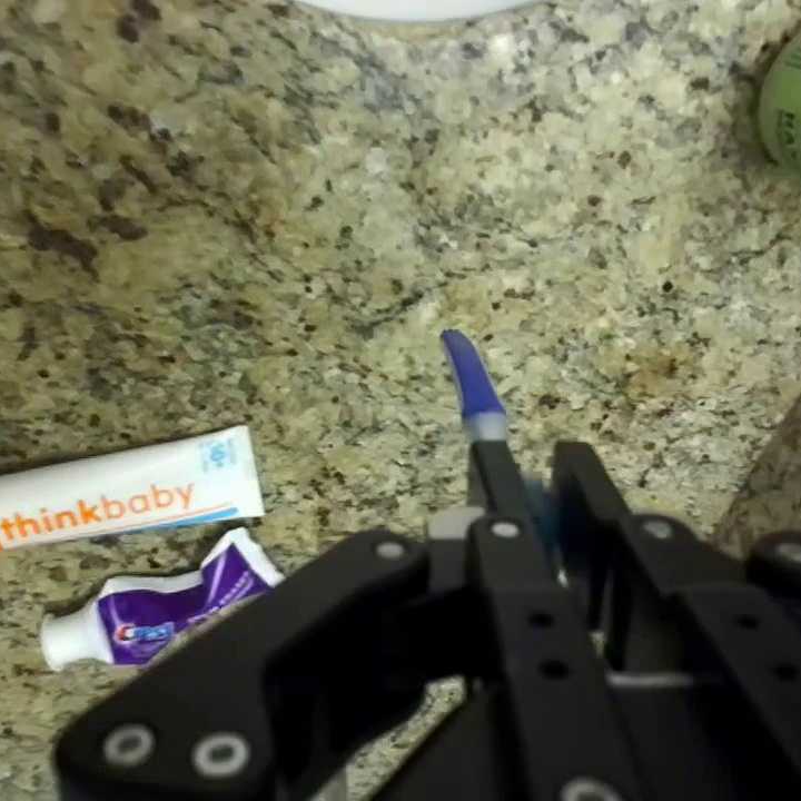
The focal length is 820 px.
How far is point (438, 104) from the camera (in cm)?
33.2
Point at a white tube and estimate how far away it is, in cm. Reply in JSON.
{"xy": [170, 485], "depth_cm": 39.2}
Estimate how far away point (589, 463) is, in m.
0.16
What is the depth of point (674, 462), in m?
0.44
